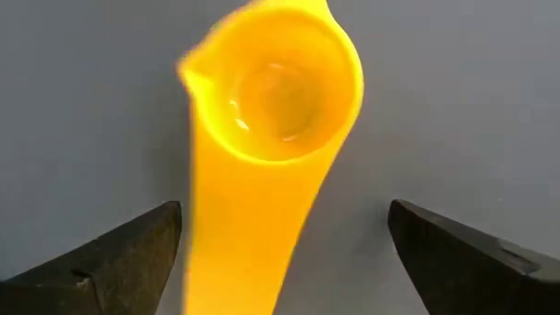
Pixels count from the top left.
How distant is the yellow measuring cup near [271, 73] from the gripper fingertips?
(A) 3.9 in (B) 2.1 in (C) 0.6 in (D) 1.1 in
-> (B)
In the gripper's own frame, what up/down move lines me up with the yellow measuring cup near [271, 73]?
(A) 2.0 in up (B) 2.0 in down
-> (A)
